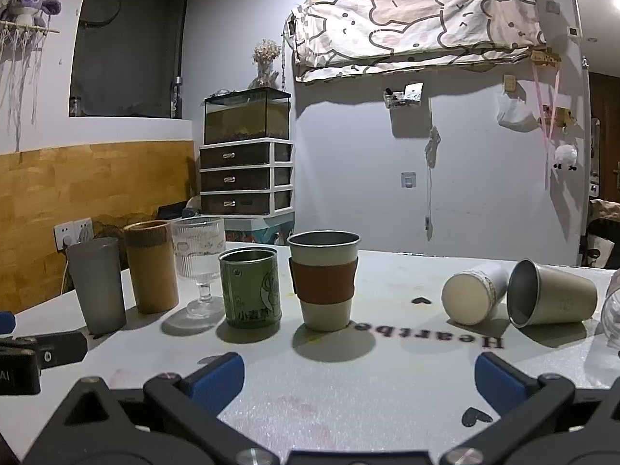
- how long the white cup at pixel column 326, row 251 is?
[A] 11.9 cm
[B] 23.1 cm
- A
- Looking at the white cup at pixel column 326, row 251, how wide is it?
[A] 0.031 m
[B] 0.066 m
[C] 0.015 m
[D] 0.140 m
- B
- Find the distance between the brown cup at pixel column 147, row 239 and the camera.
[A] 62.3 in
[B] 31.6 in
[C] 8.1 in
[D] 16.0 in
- D
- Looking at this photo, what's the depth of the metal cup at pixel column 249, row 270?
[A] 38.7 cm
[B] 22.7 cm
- A
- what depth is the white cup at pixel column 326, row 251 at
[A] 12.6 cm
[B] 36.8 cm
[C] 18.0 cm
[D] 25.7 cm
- B
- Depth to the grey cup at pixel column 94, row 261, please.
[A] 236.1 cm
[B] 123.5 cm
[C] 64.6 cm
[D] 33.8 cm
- D
